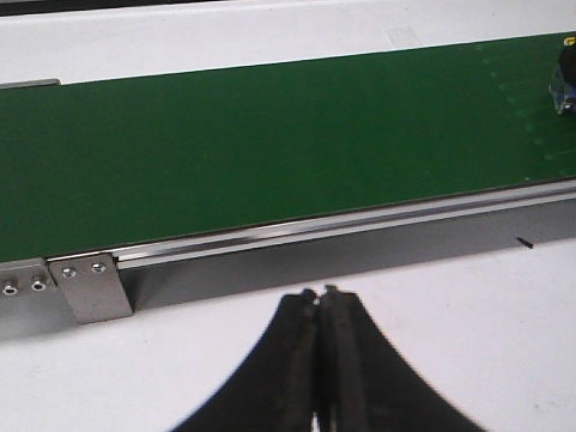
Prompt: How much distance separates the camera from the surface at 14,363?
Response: 36.8 cm

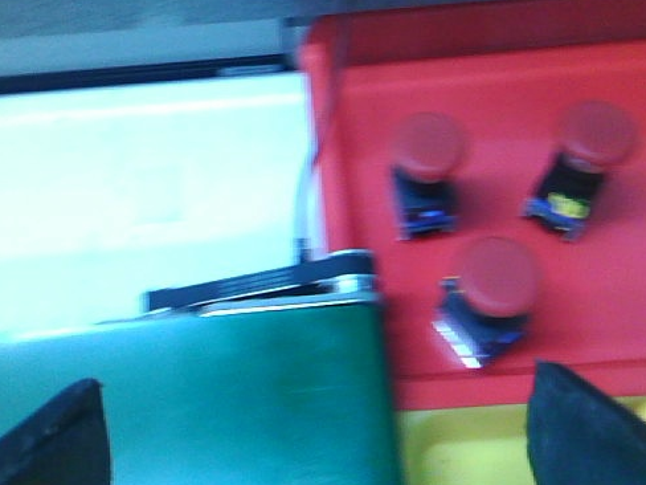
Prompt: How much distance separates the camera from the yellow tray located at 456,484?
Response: 31.9 cm

